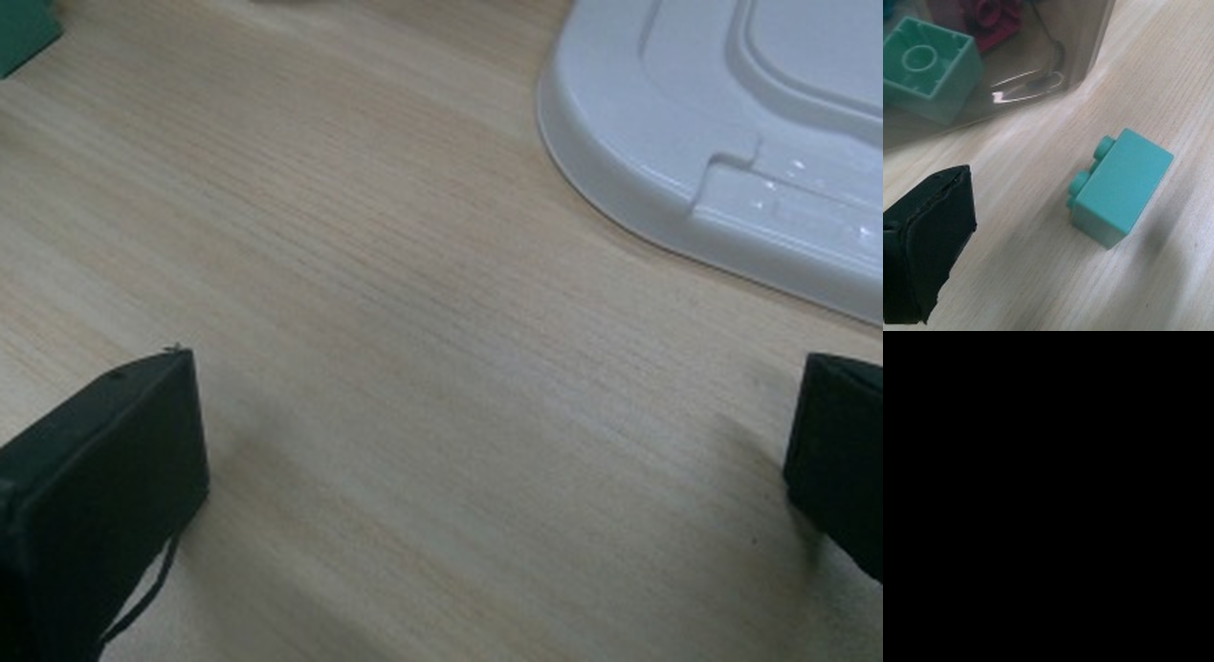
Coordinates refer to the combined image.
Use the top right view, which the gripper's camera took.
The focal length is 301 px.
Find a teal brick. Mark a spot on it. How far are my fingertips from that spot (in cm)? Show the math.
Where the fingertips would meet: at (1098, 185), depth ≈ 11.4 cm
Teal brick: at (1119, 186), depth ≈ 9.4 cm
Forward = object depth - fingertip depth = 9.4 - 11.4 = -2.0 cm
Right of the fingertips ≈ 0.5 cm
Down from the fingertips ≈ -0.1 cm
Total distance = √(forward² + right² + down²) = √((-2.0)² + 0.5² + (-0.1)²) = 2.1 cm
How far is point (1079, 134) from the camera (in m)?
0.136
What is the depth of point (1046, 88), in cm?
13.4
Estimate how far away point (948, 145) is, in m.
0.131
